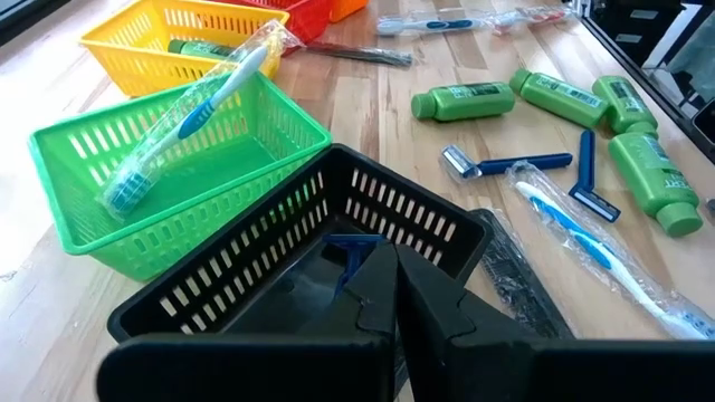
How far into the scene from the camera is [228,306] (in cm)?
20.7

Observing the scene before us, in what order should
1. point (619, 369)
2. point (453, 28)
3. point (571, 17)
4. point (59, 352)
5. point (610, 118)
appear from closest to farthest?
point (619, 369)
point (59, 352)
point (610, 118)
point (453, 28)
point (571, 17)

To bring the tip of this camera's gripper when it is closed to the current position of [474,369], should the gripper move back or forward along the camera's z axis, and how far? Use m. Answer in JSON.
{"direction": "back", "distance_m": 0.061}

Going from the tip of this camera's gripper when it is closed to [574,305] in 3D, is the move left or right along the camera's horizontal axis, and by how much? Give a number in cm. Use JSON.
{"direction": "right", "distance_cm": 12.9}

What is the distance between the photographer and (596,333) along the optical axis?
0.219 metres

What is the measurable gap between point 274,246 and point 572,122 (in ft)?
1.076

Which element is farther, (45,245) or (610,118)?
(610,118)

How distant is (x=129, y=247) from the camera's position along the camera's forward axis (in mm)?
190

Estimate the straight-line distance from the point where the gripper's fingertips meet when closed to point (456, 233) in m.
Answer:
0.110

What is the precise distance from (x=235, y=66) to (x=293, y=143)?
75mm

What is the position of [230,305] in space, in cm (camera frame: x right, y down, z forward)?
(-7.4, 5.8, 20.9)

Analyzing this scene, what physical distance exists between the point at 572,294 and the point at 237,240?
21.4 cm

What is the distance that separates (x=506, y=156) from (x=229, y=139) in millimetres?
244

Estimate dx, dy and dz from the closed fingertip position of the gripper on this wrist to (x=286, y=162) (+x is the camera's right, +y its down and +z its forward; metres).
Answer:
(-0.055, -0.045, 0.112)

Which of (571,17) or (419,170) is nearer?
(419,170)

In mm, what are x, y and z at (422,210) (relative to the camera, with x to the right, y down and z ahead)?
(40, 4, 228)

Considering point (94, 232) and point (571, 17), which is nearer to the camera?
point (94, 232)

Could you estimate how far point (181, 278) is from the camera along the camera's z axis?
17.6 cm

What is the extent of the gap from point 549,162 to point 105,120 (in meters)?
0.347

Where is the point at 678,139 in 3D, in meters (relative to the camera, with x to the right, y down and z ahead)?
(0.326, -0.067, 0.365)

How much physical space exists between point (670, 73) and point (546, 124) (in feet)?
8.785

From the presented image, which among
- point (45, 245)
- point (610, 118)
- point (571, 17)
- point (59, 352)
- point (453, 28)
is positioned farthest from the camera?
point (571, 17)

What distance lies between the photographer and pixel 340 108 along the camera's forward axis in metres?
0.361

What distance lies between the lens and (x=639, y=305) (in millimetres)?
233

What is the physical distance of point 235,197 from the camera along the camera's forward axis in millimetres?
214

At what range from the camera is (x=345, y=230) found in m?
0.258

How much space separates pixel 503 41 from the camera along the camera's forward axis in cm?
49.5
